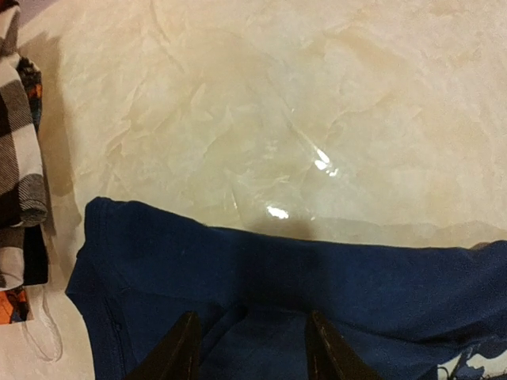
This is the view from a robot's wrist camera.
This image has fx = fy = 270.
To be level with the navy cloth at (x=409, y=308), the gripper must still advance 15 millimetres.
Measured sideways from the fingers, the position of the navy cloth at (x=409, y=308) is 81 millimetres to the right.
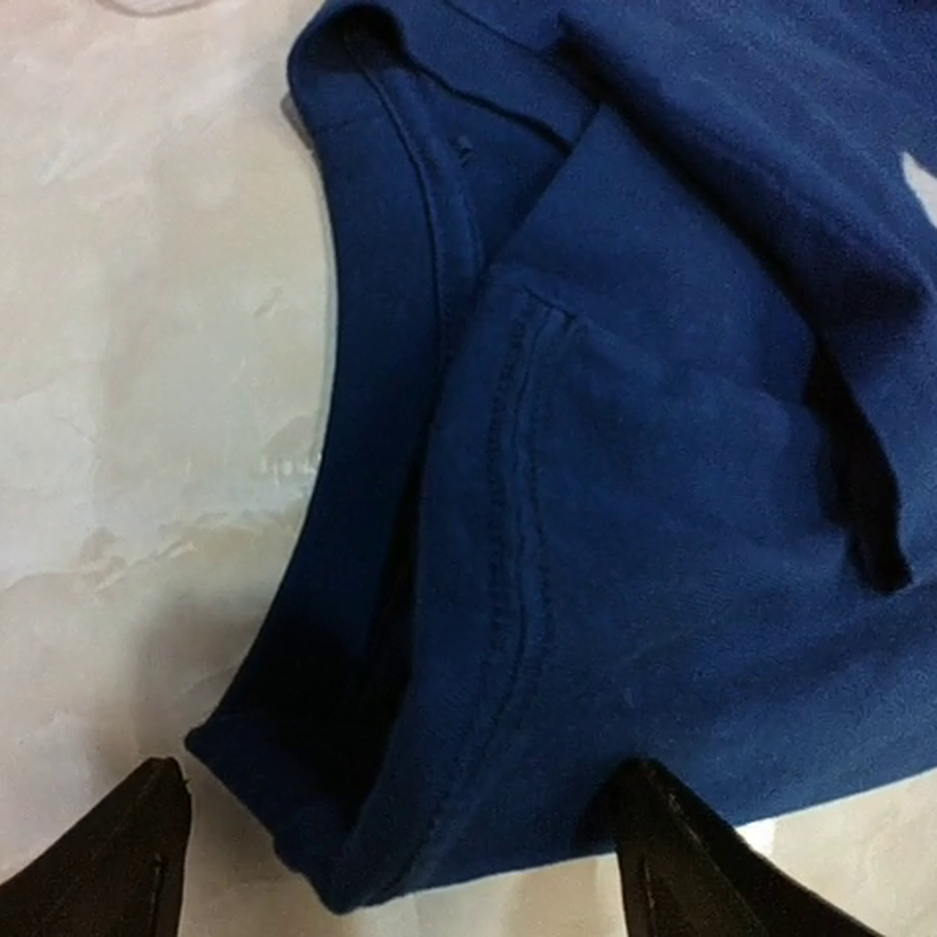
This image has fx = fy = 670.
To be level with the navy cloth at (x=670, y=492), the gripper must still advance 35 millimetres.
Measured sideways from the fingers, the position of the navy cloth is 47 millimetres to the right.
